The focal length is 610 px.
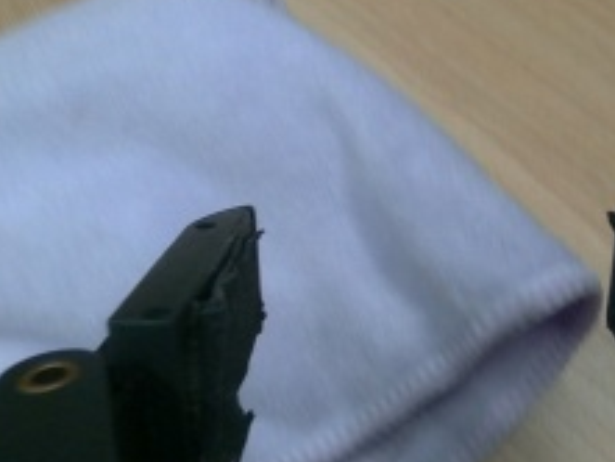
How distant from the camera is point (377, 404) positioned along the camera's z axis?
0.149 m

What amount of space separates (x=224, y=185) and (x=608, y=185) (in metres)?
0.123

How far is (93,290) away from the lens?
0.565ft

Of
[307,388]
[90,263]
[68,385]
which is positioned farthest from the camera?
[90,263]

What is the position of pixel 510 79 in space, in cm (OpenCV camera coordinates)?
(7.4, -5.5, 21.1)

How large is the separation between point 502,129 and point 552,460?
106 millimetres

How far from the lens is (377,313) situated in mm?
158

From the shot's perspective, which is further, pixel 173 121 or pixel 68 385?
pixel 173 121

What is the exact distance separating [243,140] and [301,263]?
44mm

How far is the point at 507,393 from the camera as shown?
6.06 inches

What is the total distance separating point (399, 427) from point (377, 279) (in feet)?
0.124

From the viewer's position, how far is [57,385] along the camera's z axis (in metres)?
0.067

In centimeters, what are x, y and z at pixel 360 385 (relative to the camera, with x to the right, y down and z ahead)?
(1.4, 3.8, 15.1)

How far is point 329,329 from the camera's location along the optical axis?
158 mm

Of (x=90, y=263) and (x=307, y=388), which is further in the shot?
(x=90, y=263)

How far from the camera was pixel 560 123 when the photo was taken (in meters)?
0.200

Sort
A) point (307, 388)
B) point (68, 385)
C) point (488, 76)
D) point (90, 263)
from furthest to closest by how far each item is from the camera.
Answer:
point (488, 76) → point (90, 263) → point (307, 388) → point (68, 385)

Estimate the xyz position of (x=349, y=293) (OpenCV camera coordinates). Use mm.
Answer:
(12, 17, 163)

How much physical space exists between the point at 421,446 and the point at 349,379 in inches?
1.01

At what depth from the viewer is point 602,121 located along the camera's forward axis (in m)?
0.200

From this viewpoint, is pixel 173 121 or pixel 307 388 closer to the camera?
pixel 307 388

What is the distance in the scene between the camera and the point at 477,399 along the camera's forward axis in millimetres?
154
